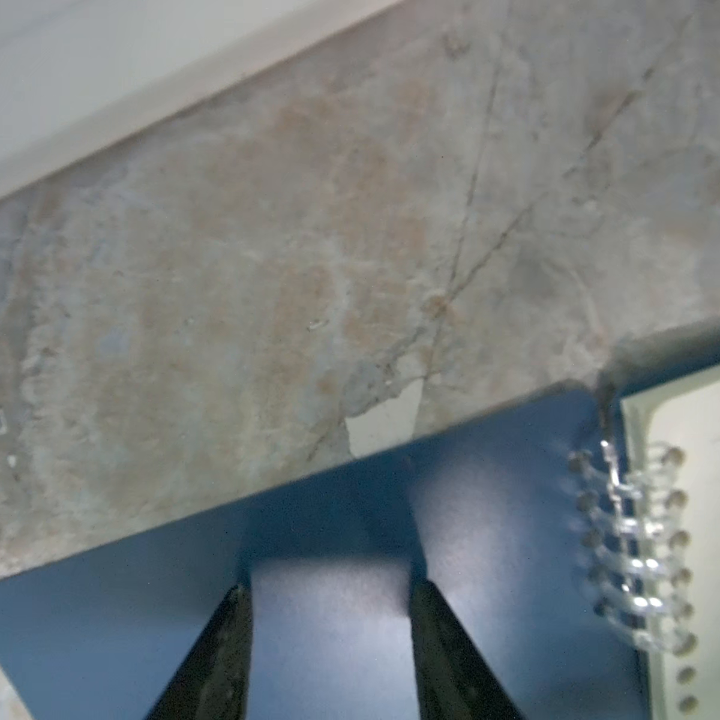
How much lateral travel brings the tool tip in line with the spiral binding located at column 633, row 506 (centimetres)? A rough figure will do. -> 7 centimetres to the right
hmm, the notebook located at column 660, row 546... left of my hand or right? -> Right
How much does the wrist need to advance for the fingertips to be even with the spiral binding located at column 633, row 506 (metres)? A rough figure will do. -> ~0.01 metres
